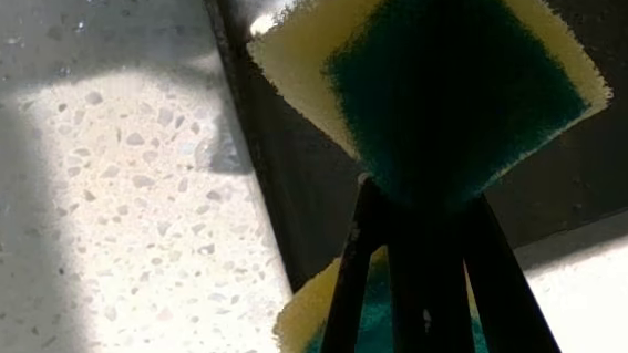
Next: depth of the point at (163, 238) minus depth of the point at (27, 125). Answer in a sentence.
The camera's distance to the point at (163, 238) is greater than its distance to the point at (27, 125) by 0.028 m.
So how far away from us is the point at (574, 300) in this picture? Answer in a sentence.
The camera sees the point at (574, 300) at a depth of 0.270 m.
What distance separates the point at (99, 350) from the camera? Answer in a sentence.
The range from the camera to the point at (99, 350) is 0.221 m.
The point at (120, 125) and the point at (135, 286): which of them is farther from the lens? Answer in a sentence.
Ranking the point at (120, 125) and the point at (135, 286) by depth, the farther comes out as the point at (135, 286).
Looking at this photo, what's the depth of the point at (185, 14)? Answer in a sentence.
From the lens, the point at (185, 14) is about 0.172 m away.
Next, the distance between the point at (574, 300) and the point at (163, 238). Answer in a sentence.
A string stretched from the point at (574, 300) to the point at (163, 238) would measure 0.160 m.
